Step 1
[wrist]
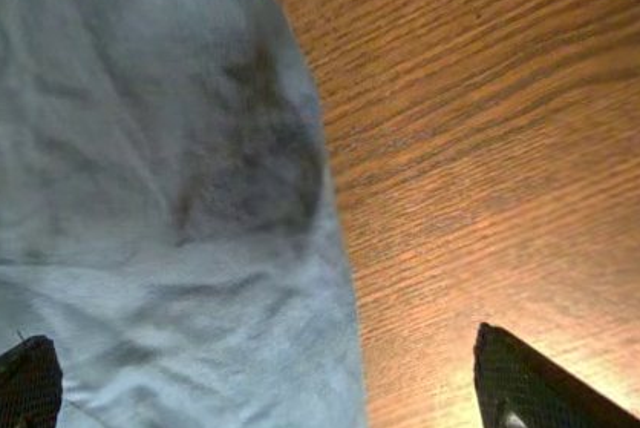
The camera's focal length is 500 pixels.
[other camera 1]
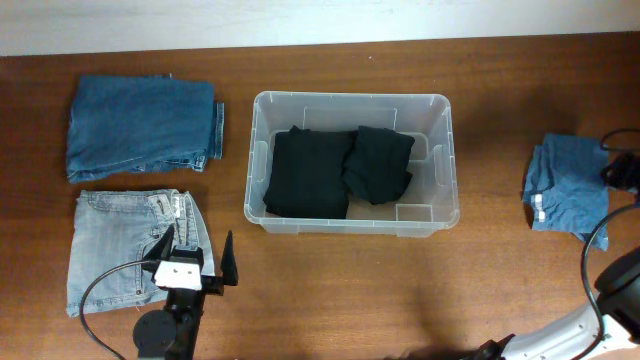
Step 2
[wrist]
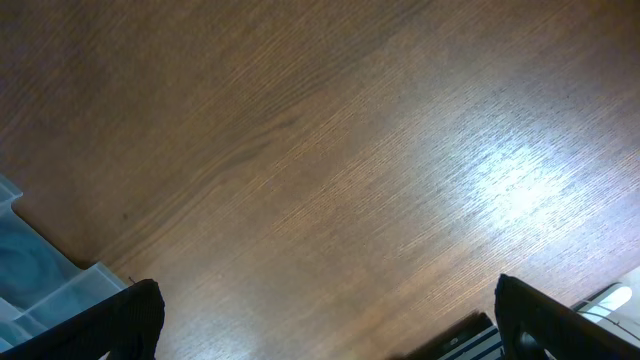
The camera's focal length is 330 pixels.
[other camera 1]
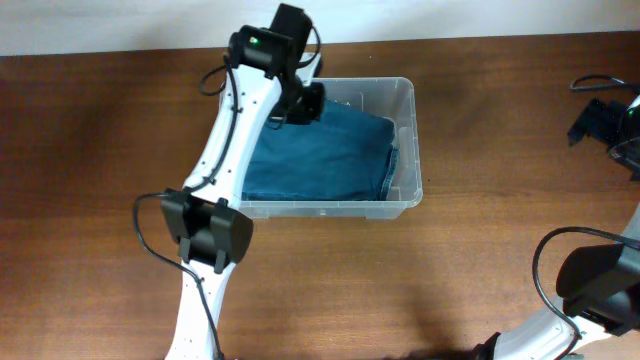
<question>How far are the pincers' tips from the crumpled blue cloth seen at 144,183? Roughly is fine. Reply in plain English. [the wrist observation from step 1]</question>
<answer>Distance from the claw tips to the crumpled blue cloth seen at 144,183 is estimated at 4 inches.</answer>
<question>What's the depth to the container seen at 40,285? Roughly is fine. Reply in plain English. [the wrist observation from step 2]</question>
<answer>From where the picture was taken, the container seen at 40,285 is about 13 inches away.</answer>
